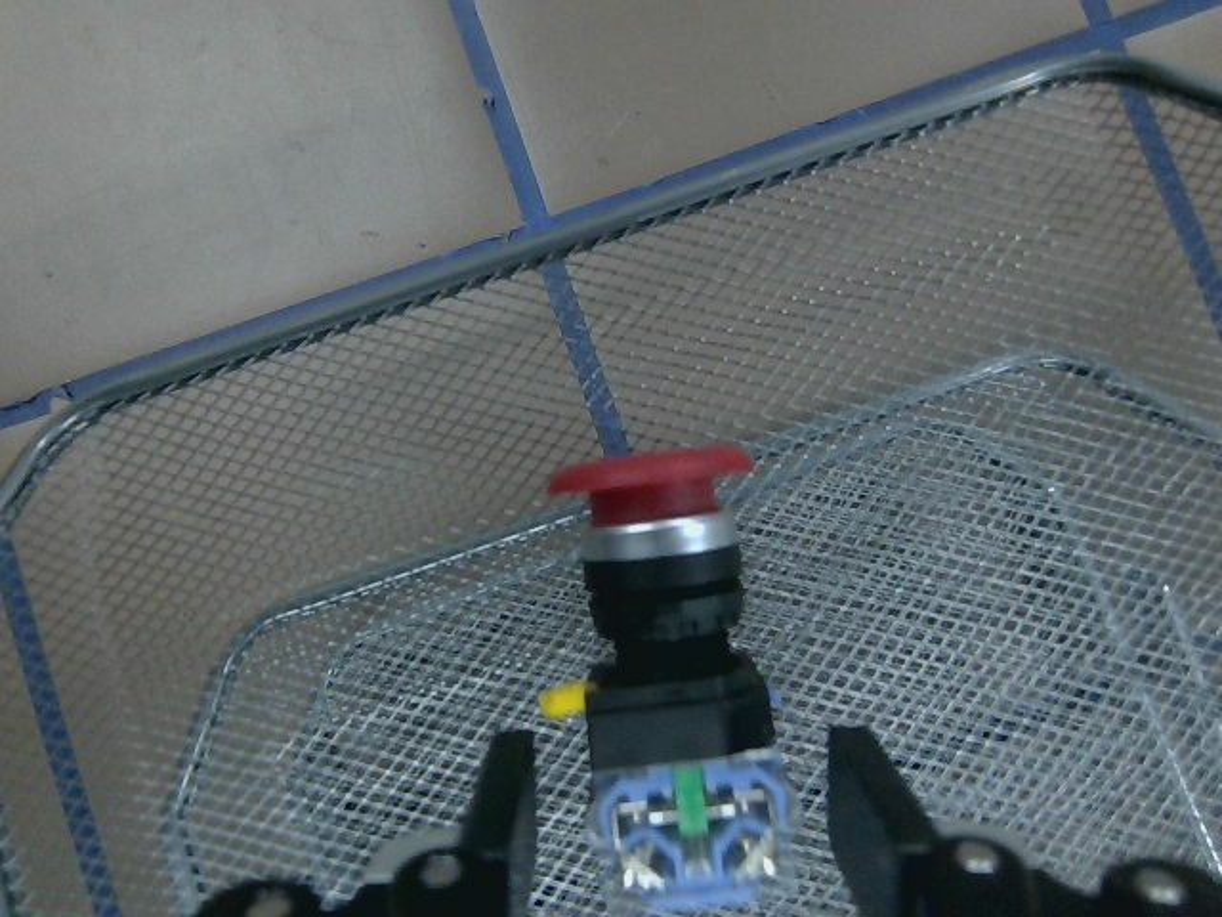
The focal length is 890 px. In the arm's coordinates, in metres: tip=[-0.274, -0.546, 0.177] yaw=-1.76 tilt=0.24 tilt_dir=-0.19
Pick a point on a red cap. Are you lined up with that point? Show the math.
Red cap: pixel (659, 486)
Spot straight below the gripper: (669, 742)
Gap right in the picture ≈ -0.001 m
Gap up in the picture ≈ 0.057 m
Picture right, in the arm's axes = (cos(yaw), sin(yaw)) = (cos(-1.76), sin(-1.76)) = (-0.188, -0.982)
Picture up, in the arm's axes = (-sin(yaw), cos(yaw)) = (0.982, -0.188)
Move = gap right × picture right + gap up × picture up = -0.001 × (-0.188, -0.982) + 0.057 × (0.982, -0.188) = (0.056, -0.010) m
Target = tip + move = (-0.274, -0.546) + (0.056, -0.010) = (-0.218, -0.556) m
Length of the move = √(0.056² + (-0.010)²) = 0.057 m
Lined up (within 0.02 m)? 0.057 ≥ 0.02, so no
